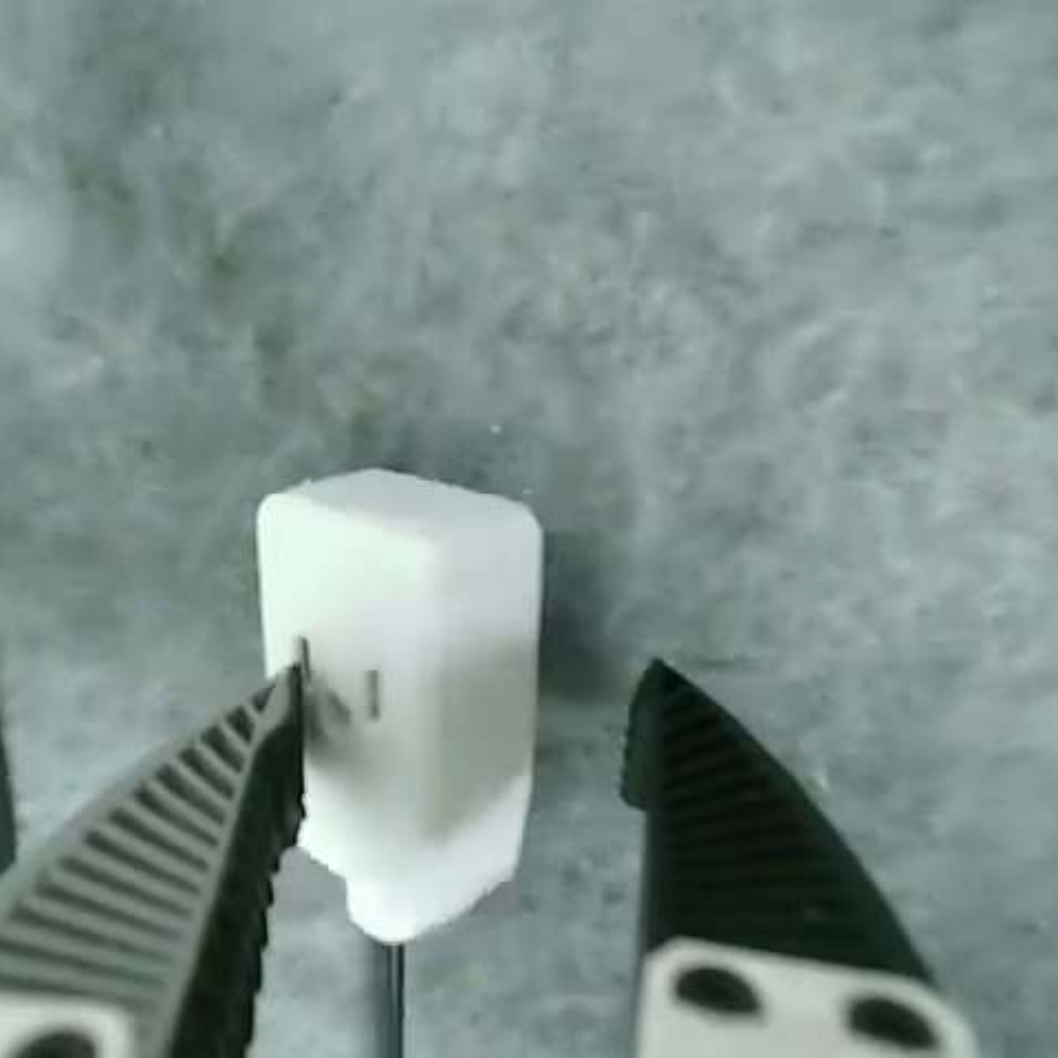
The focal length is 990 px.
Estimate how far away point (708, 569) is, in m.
0.12
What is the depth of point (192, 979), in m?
0.08
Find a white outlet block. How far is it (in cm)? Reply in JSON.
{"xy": [397, 684], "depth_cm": 10.6}
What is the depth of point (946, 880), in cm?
12.8
